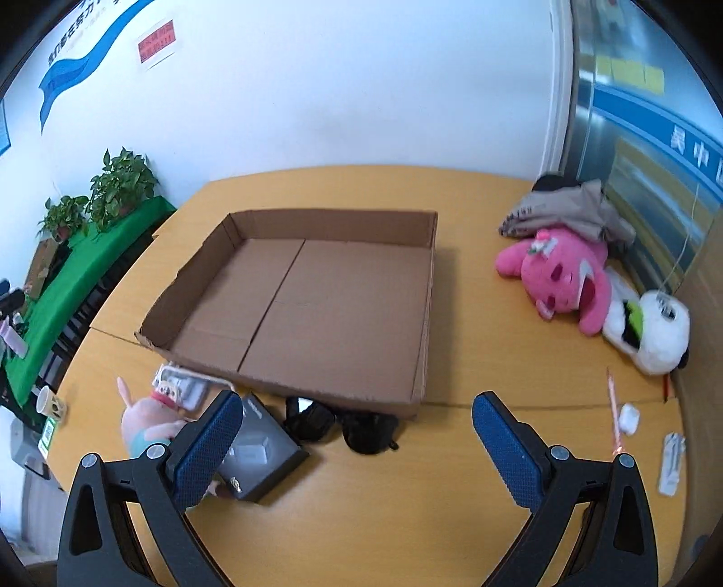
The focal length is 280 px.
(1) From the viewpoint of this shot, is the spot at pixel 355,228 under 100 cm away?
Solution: Yes.
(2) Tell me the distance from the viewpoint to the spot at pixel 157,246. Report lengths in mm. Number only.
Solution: 722
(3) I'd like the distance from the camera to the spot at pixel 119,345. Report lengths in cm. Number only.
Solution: 46.8
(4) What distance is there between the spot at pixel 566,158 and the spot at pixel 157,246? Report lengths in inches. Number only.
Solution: 55.4
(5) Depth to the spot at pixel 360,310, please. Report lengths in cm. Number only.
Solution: 46.3
